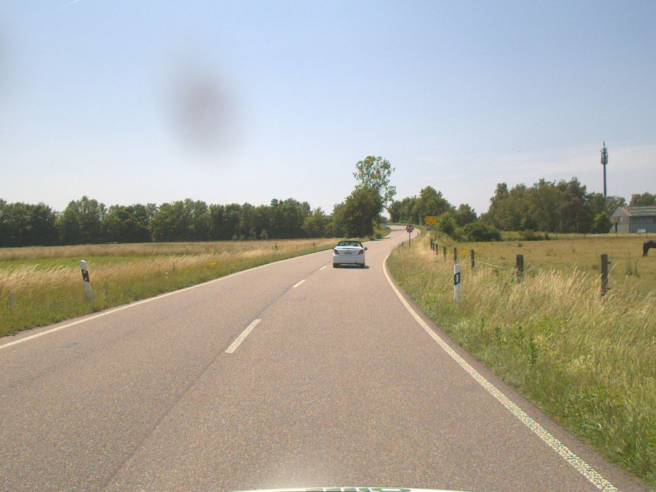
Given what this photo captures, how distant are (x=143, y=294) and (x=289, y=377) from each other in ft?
34.5

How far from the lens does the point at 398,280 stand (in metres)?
24.1

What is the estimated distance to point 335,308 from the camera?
49.0ft

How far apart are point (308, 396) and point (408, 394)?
1.05m

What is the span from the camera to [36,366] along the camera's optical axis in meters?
8.01

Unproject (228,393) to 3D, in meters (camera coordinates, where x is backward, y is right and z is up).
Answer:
(-6.73, -1.01, -1.43)

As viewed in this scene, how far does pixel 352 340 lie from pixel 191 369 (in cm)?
322

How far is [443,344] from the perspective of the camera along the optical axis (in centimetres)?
1011

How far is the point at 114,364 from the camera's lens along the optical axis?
8.24 meters

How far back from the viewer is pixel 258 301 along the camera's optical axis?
16.4 m

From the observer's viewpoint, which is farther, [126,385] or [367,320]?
[367,320]

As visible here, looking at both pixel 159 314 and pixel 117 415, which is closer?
pixel 117 415

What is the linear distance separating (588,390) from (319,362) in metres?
3.57

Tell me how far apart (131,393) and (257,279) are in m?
18.7

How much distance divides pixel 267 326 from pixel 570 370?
615 cm

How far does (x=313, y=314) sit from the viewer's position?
13786 millimetres

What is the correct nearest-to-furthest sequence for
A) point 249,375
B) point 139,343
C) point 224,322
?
point 249,375 < point 139,343 < point 224,322

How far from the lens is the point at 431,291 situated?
1637 cm

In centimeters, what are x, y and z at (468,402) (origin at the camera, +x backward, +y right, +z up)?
(-658, 139, -148)

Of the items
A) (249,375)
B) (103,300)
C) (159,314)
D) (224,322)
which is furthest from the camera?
(103,300)

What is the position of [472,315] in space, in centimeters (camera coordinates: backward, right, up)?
(-1209, 264, -120)

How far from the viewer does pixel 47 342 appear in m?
9.83

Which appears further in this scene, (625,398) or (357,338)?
(357,338)
